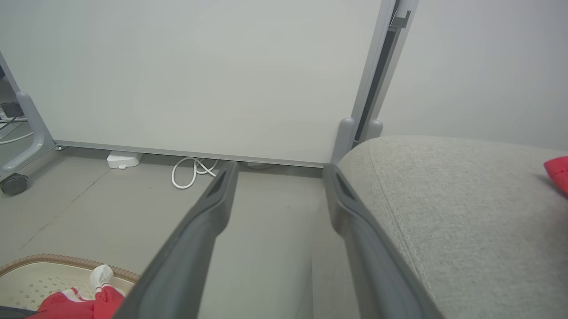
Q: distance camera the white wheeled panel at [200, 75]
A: 56.0 centimeters
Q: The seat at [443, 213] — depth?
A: 18.5 centimeters
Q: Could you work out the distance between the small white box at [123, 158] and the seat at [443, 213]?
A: 86.9 centimeters
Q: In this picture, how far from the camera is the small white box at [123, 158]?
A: 72.6 centimeters
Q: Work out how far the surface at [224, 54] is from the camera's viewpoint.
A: 52.8 centimeters
